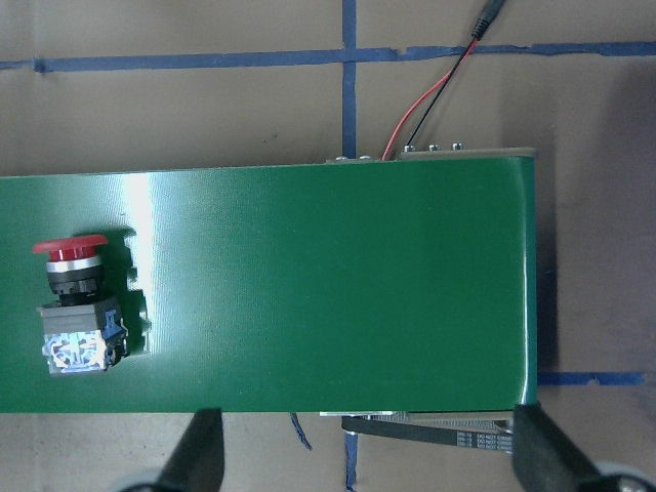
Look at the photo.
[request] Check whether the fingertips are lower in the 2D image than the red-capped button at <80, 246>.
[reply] Yes.
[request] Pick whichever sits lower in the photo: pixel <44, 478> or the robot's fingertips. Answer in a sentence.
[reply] Pixel <44, 478> is lower in the photo.
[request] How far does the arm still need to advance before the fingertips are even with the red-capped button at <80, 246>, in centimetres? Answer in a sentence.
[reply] To be level with the red-capped button at <80, 246>, the gripper must still advance 12.9cm.
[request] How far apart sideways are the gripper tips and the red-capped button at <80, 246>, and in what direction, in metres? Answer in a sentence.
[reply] Lining my fingers up with the red-capped button at <80, 246> takes a sideways move of 0.161m to the left.
